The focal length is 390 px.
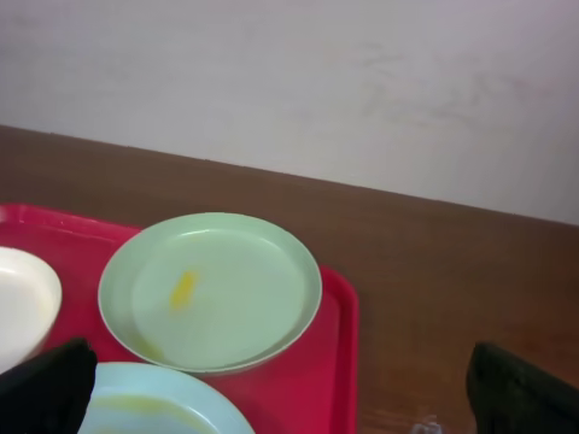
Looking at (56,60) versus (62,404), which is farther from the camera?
(56,60)

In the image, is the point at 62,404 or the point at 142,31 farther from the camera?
the point at 142,31

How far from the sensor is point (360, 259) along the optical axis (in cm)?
44.7

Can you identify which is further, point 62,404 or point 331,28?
point 331,28

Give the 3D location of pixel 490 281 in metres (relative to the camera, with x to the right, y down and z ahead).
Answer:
(0.224, 0.072, 0.441)

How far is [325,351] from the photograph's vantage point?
1.050ft

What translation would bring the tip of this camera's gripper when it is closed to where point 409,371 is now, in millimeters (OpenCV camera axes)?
(99, 90, 221)

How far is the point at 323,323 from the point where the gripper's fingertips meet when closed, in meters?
0.261

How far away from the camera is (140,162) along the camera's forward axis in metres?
0.606

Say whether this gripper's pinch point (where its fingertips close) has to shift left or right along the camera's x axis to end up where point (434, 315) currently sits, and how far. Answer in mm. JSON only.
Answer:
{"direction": "right", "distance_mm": 143}

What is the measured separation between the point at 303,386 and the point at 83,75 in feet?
1.908

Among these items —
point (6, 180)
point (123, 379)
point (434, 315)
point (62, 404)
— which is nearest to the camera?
point (62, 404)

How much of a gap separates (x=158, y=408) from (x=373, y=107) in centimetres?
47.2

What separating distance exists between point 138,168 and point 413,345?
1.489 feet

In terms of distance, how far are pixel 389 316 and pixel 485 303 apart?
114 mm

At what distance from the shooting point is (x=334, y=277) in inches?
15.06

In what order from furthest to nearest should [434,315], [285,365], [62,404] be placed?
[434,315] → [285,365] → [62,404]

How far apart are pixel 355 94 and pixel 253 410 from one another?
444mm

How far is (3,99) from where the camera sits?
0.647 m

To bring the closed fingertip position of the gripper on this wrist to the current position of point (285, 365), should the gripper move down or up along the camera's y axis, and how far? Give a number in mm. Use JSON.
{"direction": "down", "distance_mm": 81}

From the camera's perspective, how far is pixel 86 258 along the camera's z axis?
38.4 centimetres

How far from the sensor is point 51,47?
23.40 inches

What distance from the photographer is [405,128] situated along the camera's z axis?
1.885ft

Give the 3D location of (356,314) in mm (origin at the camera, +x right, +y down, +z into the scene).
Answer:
(58, 85, 343)

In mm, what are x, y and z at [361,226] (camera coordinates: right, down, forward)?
(93, 12, 515)

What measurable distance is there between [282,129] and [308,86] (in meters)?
0.075

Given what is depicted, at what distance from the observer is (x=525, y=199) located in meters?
0.596
